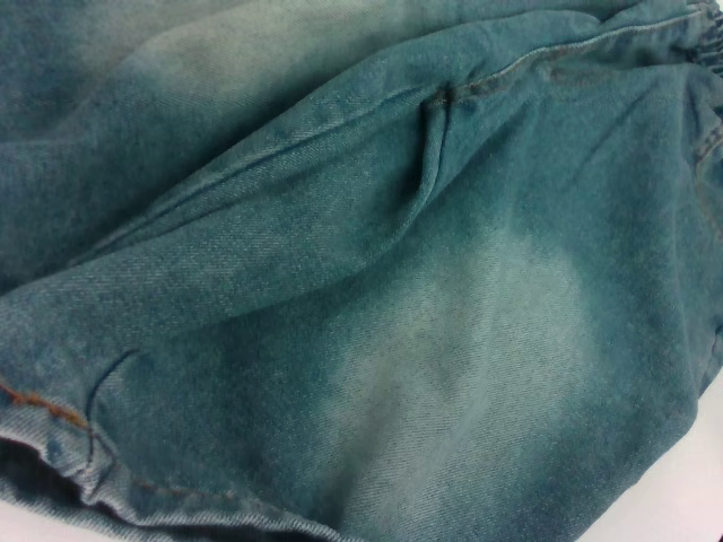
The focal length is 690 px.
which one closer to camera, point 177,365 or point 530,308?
Point 177,365.

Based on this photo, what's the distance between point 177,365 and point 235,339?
~2.1 cm.

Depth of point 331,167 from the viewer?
~25.0 cm.

